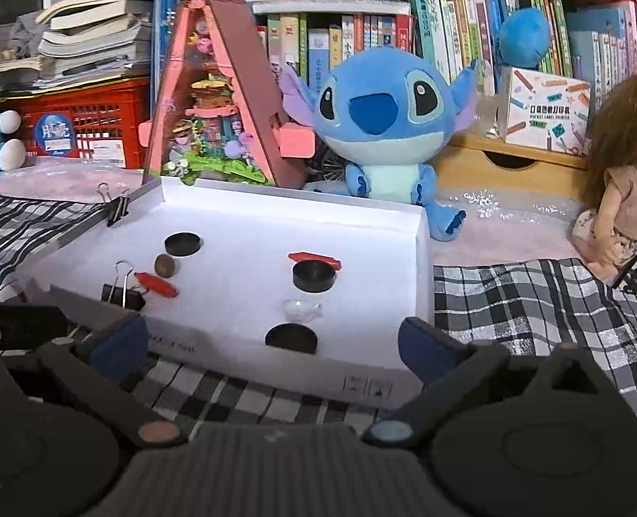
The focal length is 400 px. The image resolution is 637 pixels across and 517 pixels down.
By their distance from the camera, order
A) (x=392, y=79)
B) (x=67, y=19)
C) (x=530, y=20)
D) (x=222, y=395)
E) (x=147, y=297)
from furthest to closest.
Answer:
(x=67, y=19), (x=530, y=20), (x=392, y=79), (x=147, y=297), (x=222, y=395)

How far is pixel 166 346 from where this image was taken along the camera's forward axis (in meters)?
0.227

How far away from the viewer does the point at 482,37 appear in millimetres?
436

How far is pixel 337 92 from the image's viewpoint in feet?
1.175

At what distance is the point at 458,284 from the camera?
1.064 feet

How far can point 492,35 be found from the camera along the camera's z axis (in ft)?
1.412

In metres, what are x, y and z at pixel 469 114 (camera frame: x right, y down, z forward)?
(0.165, -0.150, 0.386)

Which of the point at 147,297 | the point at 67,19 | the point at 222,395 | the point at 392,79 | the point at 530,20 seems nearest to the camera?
the point at 222,395

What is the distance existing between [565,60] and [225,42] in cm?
44.3

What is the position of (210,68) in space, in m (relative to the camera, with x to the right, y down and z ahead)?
(-0.114, -0.206, 0.387)

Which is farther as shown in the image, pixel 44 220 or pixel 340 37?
pixel 340 37

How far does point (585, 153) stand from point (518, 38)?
16.9cm

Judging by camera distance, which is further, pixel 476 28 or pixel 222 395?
pixel 476 28

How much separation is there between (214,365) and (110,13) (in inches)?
18.87

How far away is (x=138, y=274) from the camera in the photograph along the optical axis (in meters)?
0.296

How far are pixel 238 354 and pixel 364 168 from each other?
254 mm

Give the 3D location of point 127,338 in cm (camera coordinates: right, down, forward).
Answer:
(-5.3, 2.4, 10.2)

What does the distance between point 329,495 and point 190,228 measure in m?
0.364

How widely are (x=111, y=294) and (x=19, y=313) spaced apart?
13.8 centimetres

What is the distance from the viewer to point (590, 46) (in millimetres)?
369

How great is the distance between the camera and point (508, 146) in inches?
17.26

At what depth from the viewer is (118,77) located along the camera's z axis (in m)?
0.443

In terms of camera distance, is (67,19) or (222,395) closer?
(222,395)
